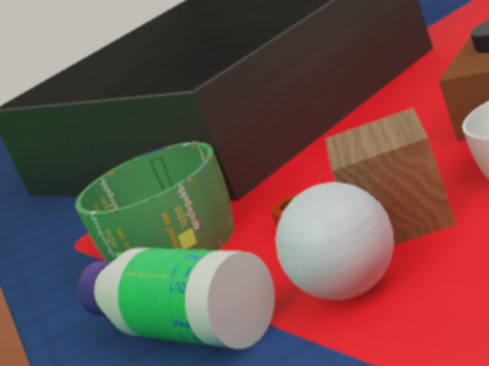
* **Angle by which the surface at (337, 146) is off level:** 0°
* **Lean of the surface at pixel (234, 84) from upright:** 0°
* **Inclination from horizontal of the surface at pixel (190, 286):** 41°
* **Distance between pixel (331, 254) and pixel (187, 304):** 2.8 in
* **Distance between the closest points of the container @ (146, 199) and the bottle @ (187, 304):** 0.9 in
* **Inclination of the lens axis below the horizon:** 20°
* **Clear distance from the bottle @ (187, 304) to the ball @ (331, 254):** 0.3 in
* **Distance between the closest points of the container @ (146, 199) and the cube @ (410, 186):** 3.0 in
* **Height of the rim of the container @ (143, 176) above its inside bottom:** 1.9 in
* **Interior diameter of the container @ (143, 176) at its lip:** 3.3 in
